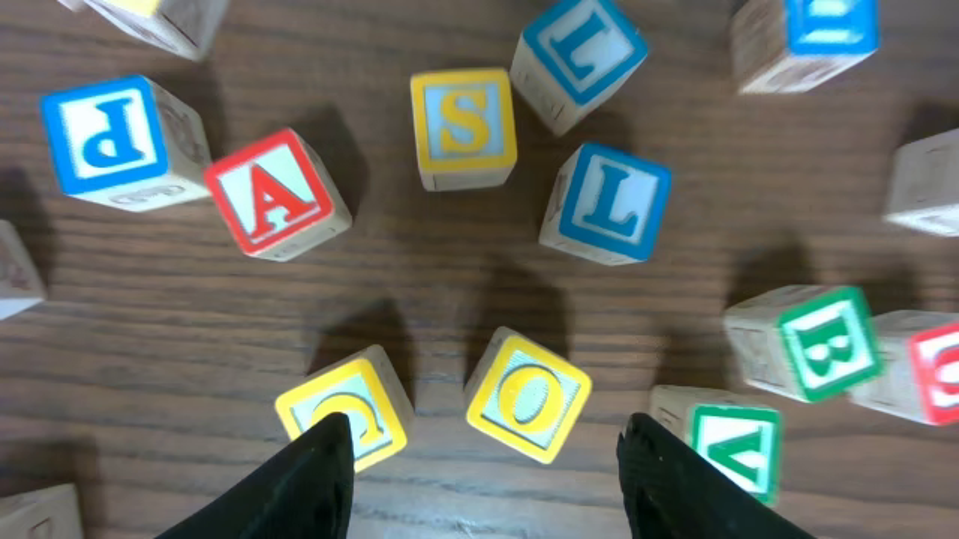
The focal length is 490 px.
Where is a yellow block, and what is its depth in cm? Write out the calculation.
Pixel: (528, 388)
Edge pixels: (501, 440), (549, 350)
Span in pixels = sqrt((549 - 501)**2 + (440 - 350)**2) = 102 px
Real span ~ 3.0 cm
Depth = focal length * real span / span in pixels = 490 * 3.0 / 102 = 14.4 cm
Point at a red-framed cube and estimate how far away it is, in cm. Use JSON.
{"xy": [285, 211], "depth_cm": 14.0}
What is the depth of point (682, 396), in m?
0.159
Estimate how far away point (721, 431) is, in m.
0.148
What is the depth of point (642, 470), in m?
0.084
